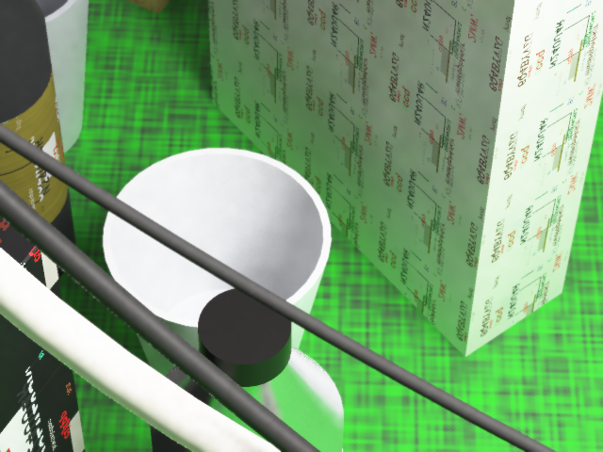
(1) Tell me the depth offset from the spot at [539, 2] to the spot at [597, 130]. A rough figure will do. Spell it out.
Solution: two hundred forty-one millimetres
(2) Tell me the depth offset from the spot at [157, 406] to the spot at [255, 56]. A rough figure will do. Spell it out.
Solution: four hundred twenty-three millimetres
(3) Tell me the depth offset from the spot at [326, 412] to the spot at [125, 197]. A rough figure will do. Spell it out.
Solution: one hundred twenty-nine millimetres
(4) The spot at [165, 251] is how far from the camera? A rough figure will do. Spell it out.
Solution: eight hundred one millimetres
